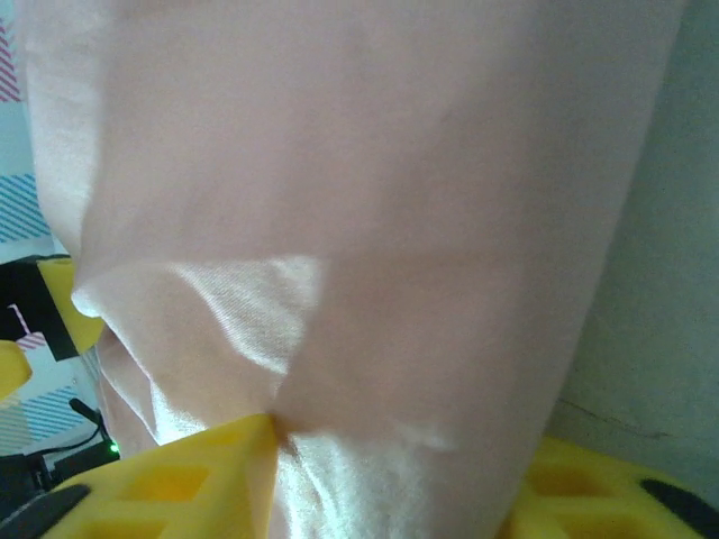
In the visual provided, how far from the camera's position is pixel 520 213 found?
65mm

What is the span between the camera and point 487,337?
0.066 meters

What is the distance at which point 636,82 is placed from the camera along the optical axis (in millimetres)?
60

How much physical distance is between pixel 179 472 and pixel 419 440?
3.9cm

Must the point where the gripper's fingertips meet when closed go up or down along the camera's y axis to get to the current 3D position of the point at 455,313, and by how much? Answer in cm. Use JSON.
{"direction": "up", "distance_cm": 2.8}

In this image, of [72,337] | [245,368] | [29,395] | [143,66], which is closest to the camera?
[245,368]

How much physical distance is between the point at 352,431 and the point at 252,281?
0.043 metres

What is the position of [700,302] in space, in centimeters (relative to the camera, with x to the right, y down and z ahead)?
(5.2, 0.5, 6.5)

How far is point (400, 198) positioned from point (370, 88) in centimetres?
2.5

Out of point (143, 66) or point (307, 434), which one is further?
point (143, 66)

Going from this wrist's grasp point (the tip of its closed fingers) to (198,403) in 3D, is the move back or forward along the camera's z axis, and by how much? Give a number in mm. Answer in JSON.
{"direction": "forward", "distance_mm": 35}

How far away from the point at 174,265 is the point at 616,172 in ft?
0.375

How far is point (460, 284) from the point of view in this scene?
0.070m

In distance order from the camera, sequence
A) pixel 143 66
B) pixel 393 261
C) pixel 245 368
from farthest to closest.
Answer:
pixel 143 66, pixel 245 368, pixel 393 261

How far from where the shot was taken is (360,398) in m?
0.081

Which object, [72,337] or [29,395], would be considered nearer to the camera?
[72,337]

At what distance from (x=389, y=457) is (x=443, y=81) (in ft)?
0.211

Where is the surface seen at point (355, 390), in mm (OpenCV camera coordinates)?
(0, 22, 82)

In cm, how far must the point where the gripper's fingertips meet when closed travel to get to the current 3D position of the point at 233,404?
3.9

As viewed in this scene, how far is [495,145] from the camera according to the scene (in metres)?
0.067

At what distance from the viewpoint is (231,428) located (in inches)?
3.28

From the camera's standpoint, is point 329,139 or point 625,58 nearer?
point 625,58

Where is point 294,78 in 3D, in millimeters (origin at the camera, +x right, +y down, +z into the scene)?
(-14, -46, 104)

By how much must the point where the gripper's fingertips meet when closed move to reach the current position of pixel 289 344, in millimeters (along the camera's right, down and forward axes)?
(-16, -19, 3)

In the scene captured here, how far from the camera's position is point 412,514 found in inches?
2.88

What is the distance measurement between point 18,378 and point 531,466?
0.166 meters

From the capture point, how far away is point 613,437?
80 millimetres
